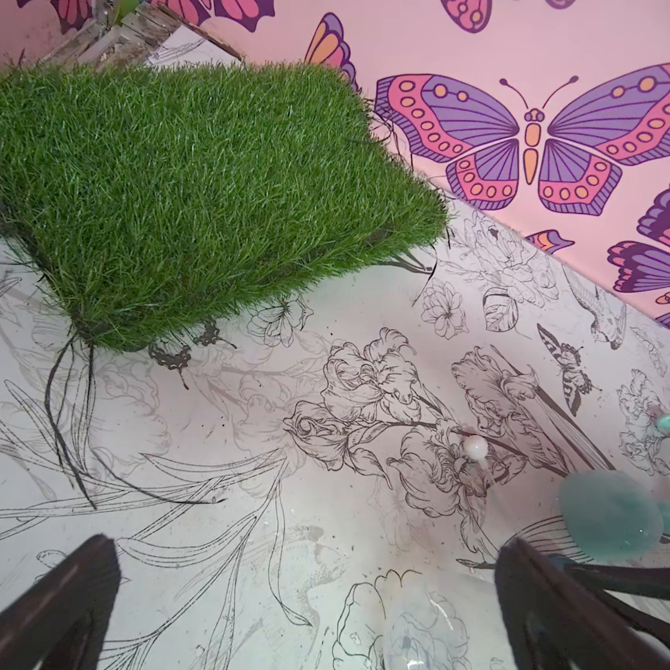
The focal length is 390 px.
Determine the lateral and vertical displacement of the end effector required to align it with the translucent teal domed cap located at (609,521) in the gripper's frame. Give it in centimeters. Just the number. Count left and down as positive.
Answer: [-24.2, 17.6]
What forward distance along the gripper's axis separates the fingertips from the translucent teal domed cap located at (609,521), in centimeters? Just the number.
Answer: 15.5
